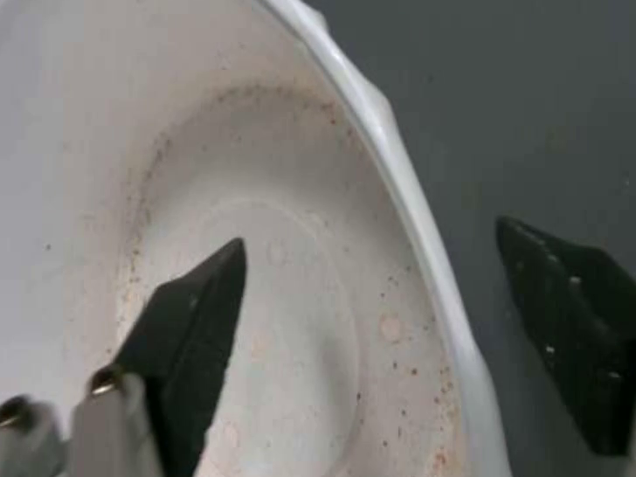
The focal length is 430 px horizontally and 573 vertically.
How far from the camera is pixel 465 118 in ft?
0.574

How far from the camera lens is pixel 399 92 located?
0.185m

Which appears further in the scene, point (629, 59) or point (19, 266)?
point (19, 266)

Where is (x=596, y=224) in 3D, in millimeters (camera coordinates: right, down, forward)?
(108, -4, 160)

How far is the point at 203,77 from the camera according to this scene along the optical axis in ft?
0.617

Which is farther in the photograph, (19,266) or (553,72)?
(19,266)

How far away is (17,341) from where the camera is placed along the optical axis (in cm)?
20.6

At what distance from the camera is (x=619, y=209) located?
0.511 ft

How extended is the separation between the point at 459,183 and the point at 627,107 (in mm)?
64

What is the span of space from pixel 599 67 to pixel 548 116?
0.022 metres

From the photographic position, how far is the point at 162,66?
19.0 cm

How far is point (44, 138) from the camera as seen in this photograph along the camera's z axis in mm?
201

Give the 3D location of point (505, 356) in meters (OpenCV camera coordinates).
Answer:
(0.080, 0.038, 0.179)

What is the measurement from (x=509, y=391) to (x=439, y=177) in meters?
0.075

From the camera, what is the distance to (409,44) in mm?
181

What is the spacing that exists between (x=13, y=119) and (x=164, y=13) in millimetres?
82
